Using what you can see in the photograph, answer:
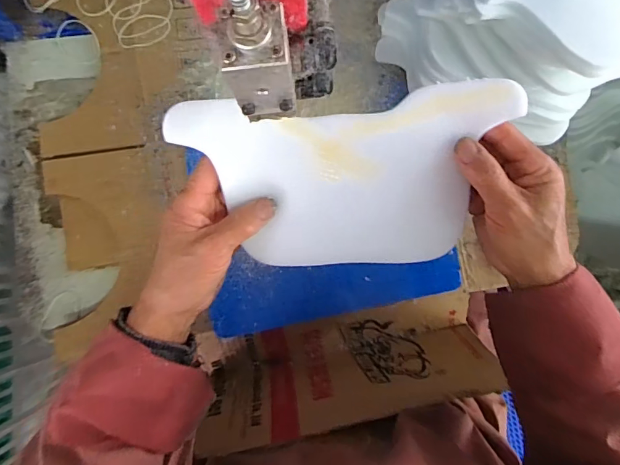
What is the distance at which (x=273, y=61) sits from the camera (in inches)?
8.42

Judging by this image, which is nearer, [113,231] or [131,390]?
[131,390]

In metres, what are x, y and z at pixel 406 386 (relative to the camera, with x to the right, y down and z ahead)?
(0.107, 0.170, 0.482)

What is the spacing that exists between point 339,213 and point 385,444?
0.200 meters

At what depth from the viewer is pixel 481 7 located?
1.351 ft

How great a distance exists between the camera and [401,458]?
0.343 metres

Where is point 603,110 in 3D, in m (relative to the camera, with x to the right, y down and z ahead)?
(0.530, -0.221, 0.752)

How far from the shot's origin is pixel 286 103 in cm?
25.9

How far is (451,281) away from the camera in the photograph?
20.32 inches

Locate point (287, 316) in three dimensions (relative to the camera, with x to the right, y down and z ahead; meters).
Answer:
(-0.026, 0.098, 0.509)

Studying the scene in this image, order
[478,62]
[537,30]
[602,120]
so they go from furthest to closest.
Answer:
[602,120]
[478,62]
[537,30]

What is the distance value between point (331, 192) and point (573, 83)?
0.285 metres

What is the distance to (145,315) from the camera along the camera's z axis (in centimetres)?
33.2

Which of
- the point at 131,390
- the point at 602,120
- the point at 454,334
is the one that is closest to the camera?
the point at 131,390

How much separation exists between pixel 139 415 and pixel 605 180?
879 millimetres

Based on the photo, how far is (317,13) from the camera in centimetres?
24.3

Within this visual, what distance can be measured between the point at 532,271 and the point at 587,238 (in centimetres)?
66.5

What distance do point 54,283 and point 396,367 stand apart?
0.418 metres

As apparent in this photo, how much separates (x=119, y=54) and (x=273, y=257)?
0.371 metres

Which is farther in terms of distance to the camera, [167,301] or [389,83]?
[389,83]

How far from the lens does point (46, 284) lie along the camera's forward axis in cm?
52.5

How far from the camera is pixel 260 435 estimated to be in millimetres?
450

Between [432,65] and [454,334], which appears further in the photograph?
[454,334]
